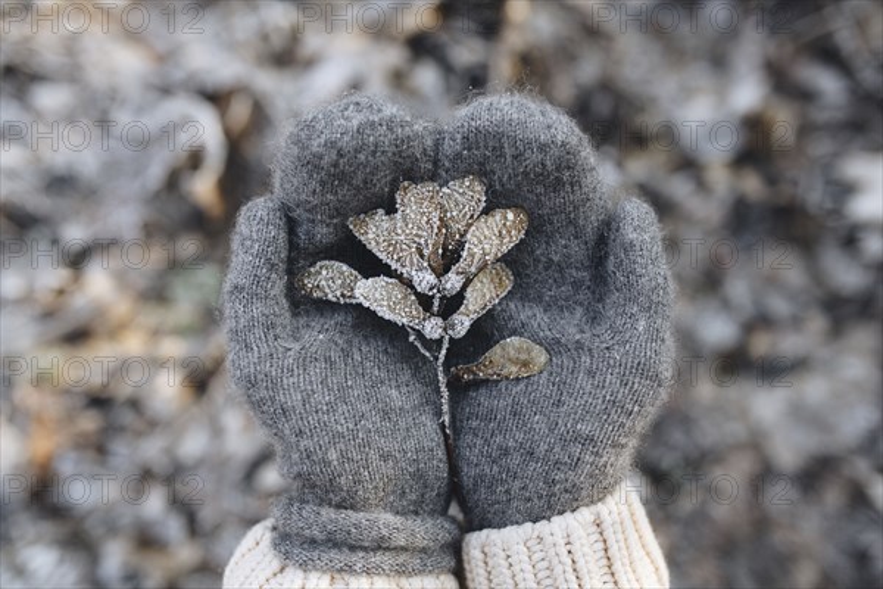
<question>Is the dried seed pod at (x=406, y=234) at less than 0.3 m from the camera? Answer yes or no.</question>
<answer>no</answer>
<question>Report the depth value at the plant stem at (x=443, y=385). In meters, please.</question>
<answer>Maybe 0.645 m.</answer>
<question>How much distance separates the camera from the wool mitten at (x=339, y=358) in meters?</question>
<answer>The camera is 0.632 m from the wool mitten at (x=339, y=358).</answer>
